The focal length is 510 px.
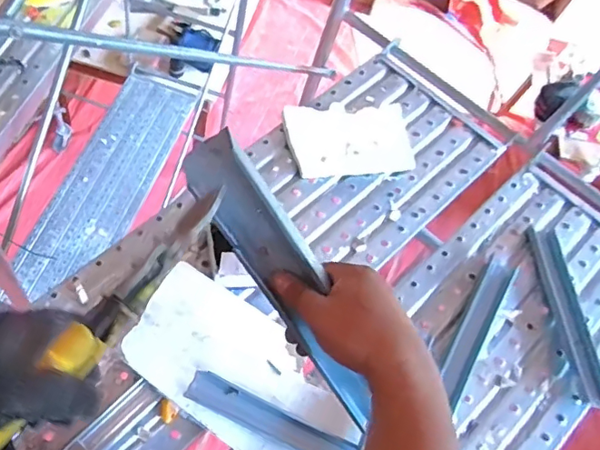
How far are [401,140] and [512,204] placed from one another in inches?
10.20

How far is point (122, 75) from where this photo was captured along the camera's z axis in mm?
2692

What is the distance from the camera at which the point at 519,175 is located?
124.3 centimetres

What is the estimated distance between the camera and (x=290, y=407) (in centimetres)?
84.1

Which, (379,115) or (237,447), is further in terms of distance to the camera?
(379,115)

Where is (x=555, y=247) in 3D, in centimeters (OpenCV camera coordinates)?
(49.0, 5.4, 115.8)

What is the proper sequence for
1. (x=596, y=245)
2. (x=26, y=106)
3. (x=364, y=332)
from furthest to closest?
(x=596, y=245)
(x=26, y=106)
(x=364, y=332)

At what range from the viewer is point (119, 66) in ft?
8.71

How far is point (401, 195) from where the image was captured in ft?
3.75

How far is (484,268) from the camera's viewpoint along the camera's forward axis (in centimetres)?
108.9

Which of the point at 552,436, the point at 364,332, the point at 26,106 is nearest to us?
the point at 364,332

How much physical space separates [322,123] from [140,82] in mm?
1706

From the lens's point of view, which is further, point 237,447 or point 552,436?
point 552,436

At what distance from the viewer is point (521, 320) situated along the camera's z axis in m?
1.05

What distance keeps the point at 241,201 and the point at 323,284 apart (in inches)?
3.75

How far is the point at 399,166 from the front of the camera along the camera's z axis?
1174mm

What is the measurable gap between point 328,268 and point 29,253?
1967 mm

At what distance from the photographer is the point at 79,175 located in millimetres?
2243

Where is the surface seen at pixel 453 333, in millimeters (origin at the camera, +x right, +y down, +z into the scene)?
(269, 202, 1003)

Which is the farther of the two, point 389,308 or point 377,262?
point 377,262

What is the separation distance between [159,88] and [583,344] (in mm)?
2164

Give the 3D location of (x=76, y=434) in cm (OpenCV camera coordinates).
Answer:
(-35.7, 33.6, 74.1)

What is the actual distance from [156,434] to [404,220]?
25.47 inches
